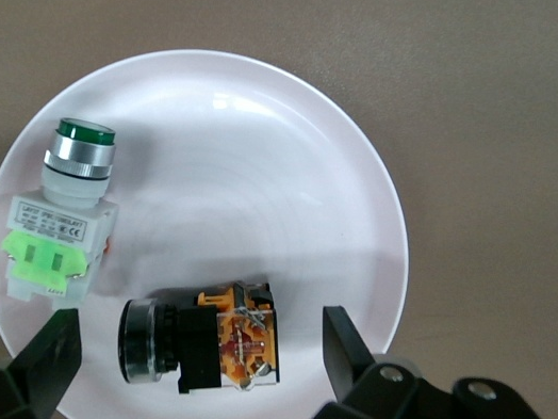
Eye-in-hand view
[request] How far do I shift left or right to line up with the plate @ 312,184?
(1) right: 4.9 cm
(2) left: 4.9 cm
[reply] 1
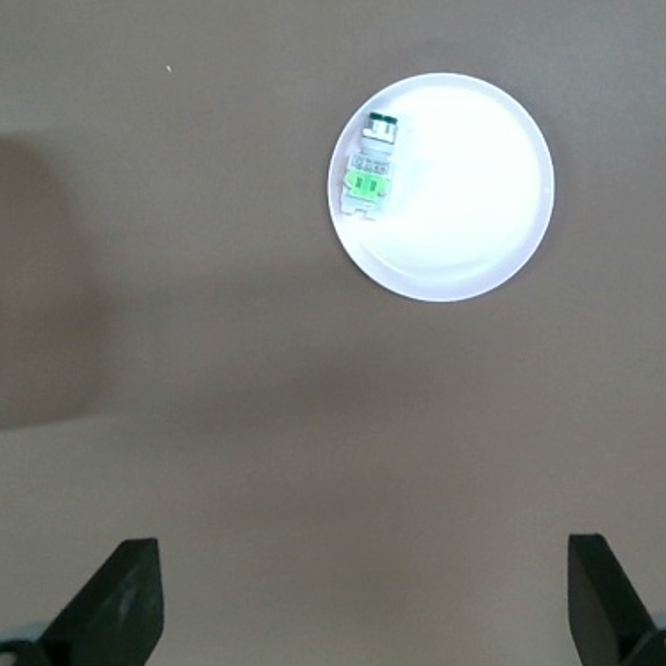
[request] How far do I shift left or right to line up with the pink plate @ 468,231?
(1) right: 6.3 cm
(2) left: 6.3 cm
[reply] 1
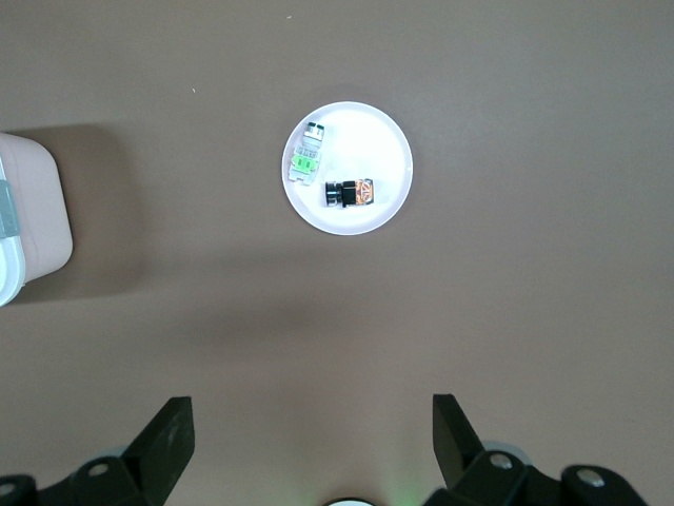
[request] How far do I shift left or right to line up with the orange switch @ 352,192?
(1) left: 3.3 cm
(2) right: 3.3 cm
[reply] 2
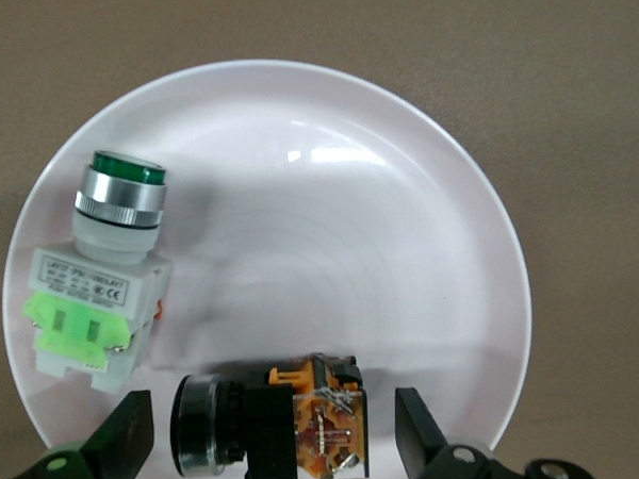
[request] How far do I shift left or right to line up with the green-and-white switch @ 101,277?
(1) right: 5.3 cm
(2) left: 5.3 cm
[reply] 2
